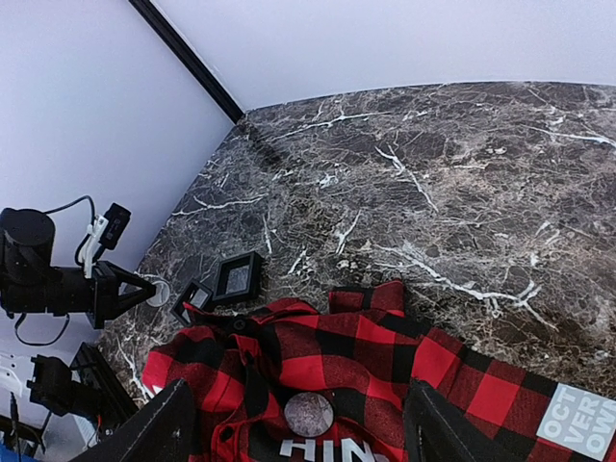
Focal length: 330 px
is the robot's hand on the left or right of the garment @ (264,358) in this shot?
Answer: right
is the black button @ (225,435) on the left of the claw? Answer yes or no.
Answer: yes
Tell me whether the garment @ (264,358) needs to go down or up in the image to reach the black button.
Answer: down
